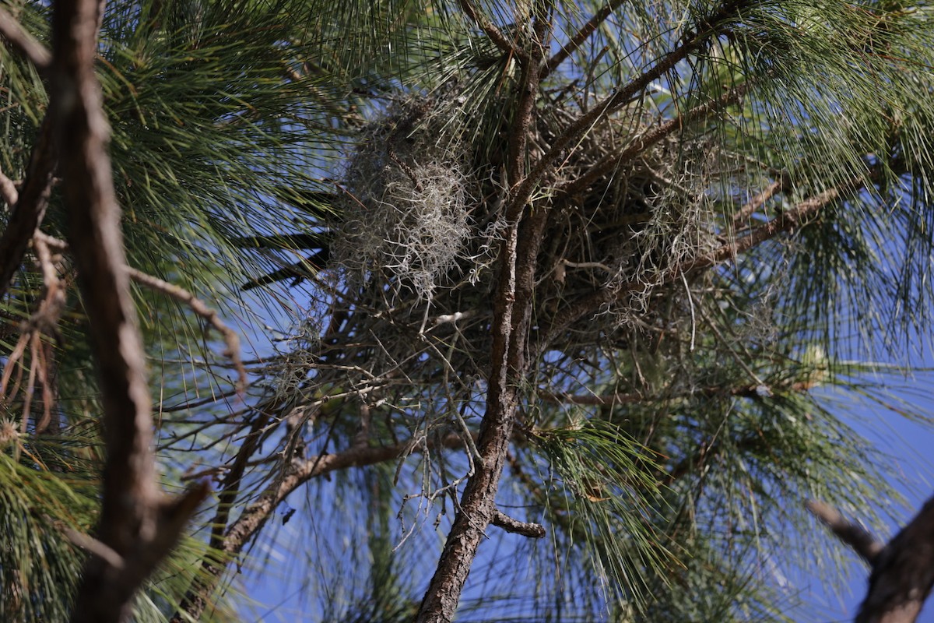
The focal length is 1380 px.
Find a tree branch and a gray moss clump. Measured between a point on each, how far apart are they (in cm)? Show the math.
Tree branch: at (704, 261), depth ≈ 192.4 cm
Gray moss clump: at (403, 204), depth ≈ 187.6 cm
Gap in the image plane ≈ 42.2 cm
Depth gap = 192.4 − 187.6 = 4.8 cm
Distance = √(gap in the image plane² + depth gap²) = √(42.2² + 4.8²) = 42.5 cm
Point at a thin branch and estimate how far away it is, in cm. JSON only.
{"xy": [663, 398], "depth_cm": 216.4}
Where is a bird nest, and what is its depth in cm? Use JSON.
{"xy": [459, 234], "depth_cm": 183.1}
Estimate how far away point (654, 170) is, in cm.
194.4
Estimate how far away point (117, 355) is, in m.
1.06
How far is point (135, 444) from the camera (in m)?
1.07
